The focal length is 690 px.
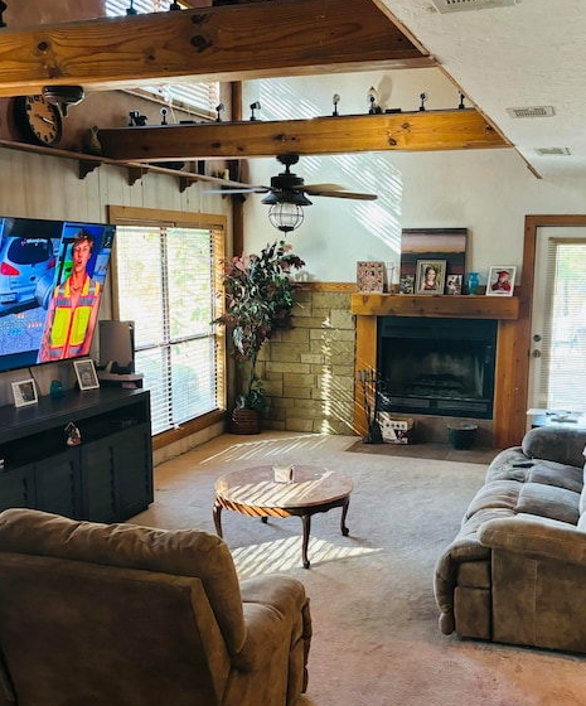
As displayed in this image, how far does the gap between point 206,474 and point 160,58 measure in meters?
3.78

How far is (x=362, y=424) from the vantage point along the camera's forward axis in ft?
22.3

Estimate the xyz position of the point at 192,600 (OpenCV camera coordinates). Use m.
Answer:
(-0.28, 0.70, 2.00)

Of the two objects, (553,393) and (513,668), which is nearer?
(513,668)

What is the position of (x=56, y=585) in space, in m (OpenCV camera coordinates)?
(-0.71, 0.70, 2.14)

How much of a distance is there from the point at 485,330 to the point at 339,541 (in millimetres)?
2783

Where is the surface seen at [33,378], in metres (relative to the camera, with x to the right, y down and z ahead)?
(-1.67, 0.16, 4.55)

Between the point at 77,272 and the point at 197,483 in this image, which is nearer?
the point at 77,272

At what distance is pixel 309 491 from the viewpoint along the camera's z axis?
4076mm

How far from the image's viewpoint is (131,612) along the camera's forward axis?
208 centimetres

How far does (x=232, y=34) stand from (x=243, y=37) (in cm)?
5

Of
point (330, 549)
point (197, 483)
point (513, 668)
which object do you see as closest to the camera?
point (513, 668)

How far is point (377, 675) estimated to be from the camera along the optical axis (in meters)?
2.99

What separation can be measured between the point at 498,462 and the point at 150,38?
133 inches

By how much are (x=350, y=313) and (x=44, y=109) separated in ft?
11.0

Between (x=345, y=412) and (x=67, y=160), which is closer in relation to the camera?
(x=67, y=160)

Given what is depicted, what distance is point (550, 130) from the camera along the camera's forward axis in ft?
11.8

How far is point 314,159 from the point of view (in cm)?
666

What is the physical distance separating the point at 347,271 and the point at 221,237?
4.21 ft

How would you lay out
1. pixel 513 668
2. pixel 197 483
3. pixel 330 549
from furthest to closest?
pixel 197 483 → pixel 330 549 → pixel 513 668

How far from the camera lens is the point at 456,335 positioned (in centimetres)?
637

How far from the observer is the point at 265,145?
4751 millimetres

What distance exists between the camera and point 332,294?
22.2 ft
